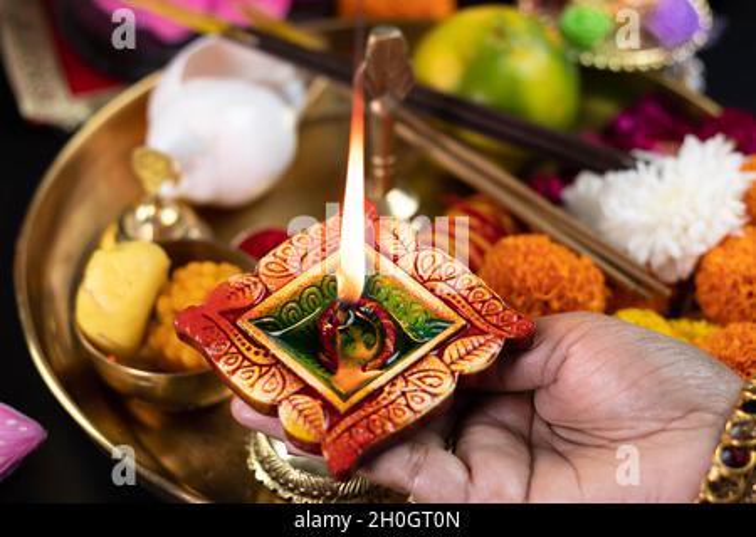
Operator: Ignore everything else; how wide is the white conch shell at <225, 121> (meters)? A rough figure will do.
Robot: 0.06 meters
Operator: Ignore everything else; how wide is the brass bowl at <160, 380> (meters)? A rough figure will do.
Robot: 0.06 meters
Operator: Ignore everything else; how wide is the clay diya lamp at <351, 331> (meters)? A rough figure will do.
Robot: 0.11 meters
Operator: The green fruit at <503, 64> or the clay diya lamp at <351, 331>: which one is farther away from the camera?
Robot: the green fruit
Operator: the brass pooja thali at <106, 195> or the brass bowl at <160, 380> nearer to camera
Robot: the brass bowl
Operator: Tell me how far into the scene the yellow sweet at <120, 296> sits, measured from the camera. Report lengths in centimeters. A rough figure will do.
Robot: 54 centimeters
